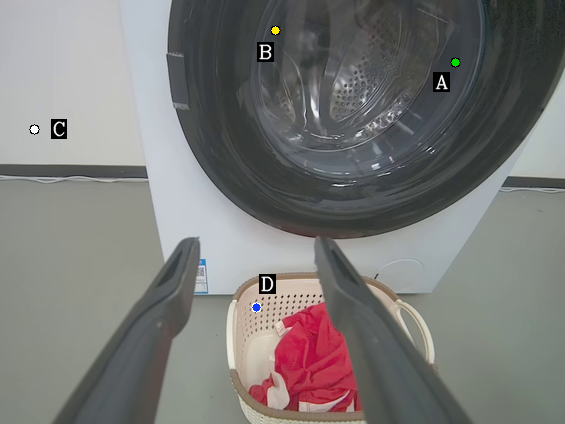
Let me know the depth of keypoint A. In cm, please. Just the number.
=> 42.5
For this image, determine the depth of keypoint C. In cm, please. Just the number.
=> 97.4
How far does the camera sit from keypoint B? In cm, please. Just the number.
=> 37.0
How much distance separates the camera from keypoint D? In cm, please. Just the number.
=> 55.3
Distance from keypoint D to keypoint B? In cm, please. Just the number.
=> 45.3
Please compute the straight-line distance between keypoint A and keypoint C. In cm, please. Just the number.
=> 126.5
